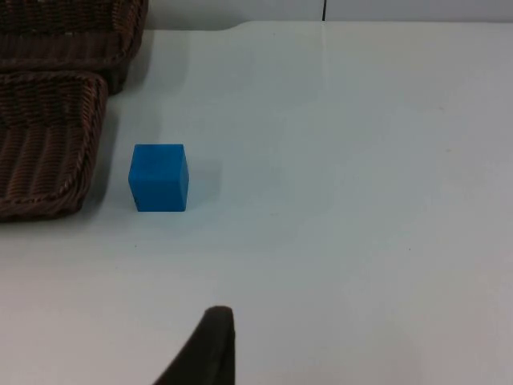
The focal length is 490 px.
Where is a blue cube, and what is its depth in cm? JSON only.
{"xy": [159, 172], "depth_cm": 46.7}
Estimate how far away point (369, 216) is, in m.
0.495
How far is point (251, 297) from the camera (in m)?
0.436
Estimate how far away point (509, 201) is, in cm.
50.5
